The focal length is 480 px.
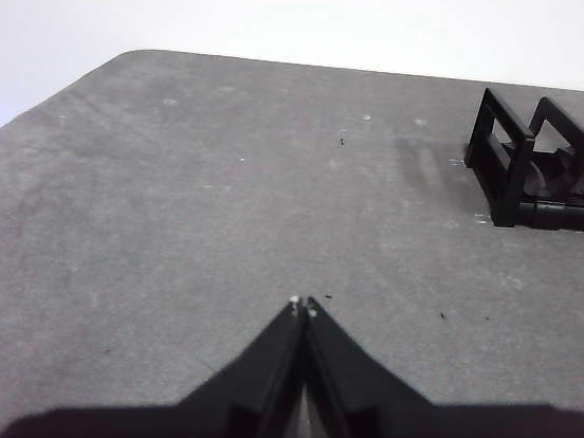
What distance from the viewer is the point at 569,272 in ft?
1.120

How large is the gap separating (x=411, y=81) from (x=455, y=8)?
4.54 inches

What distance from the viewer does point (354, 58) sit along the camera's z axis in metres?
0.720

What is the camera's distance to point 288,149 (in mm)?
479

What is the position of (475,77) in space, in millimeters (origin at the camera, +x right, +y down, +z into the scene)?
(278, -214, 724)

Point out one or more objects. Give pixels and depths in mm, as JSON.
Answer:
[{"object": "rack", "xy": [549, 168], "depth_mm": 416}]

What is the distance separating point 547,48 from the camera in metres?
0.696

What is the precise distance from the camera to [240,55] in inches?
28.77

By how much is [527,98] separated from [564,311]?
0.456 meters

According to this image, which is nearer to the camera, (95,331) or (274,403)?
(274,403)

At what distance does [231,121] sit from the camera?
52.9 centimetres

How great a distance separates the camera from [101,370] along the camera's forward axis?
25.1 centimetres

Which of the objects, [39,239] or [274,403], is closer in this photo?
[274,403]

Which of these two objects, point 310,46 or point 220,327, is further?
point 310,46

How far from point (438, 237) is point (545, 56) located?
49.5cm

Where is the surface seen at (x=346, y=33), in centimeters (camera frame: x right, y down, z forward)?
(8.0, -27.2, 70.3)

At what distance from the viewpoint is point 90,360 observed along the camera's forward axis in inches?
10.06

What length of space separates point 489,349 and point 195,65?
1.865ft
